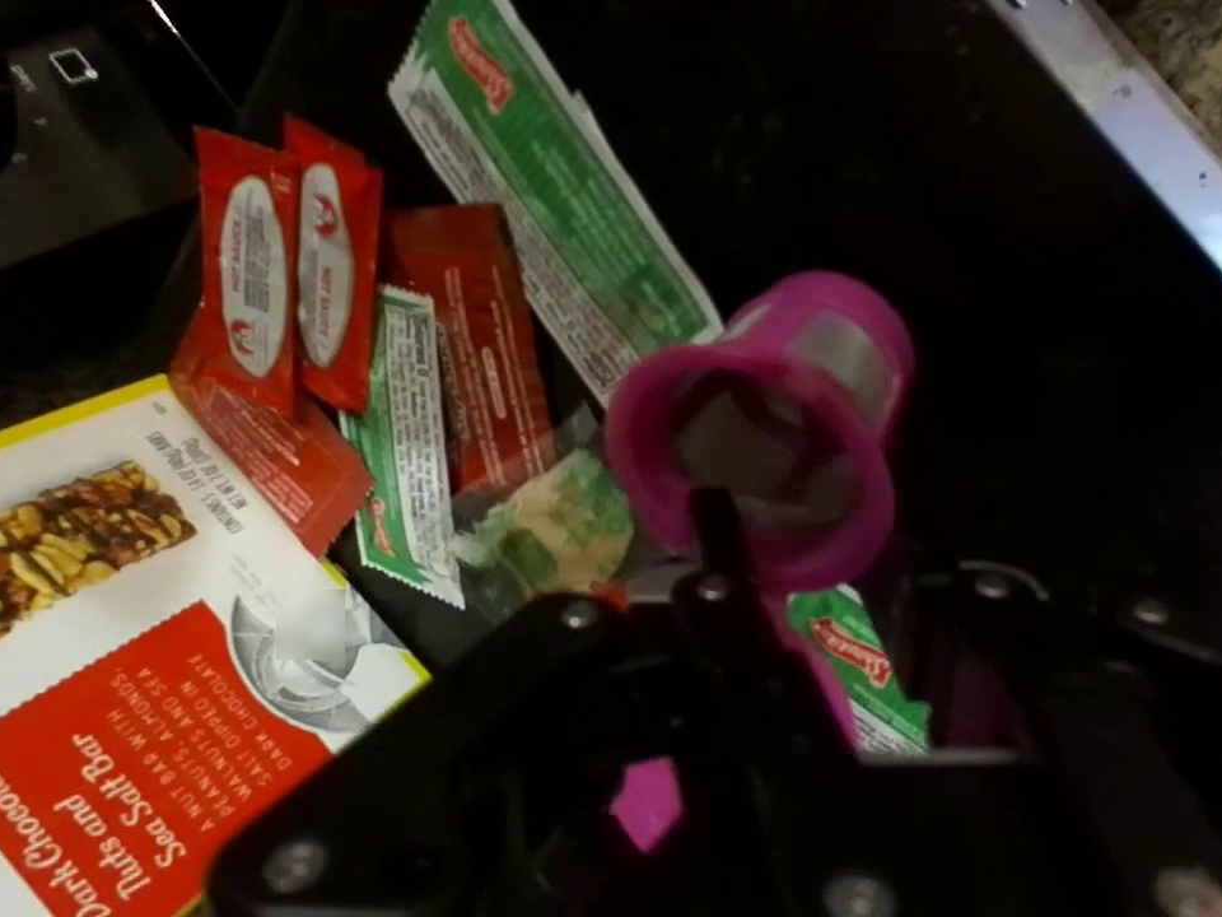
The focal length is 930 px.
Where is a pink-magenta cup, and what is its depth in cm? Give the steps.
Pixel: (756, 412)
Endpoints: (646, 528), (912, 375)
Span in pixels = √((912 - 646)² + (528 - 375)²) = 307 px
True span ≈ 5.8 cm
Distance = focal length × true span / span in pixels = 930 × 5.8 / 307 = 17.6 cm
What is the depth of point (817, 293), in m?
0.173
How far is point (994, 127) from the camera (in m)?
0.157
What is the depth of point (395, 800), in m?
0.092
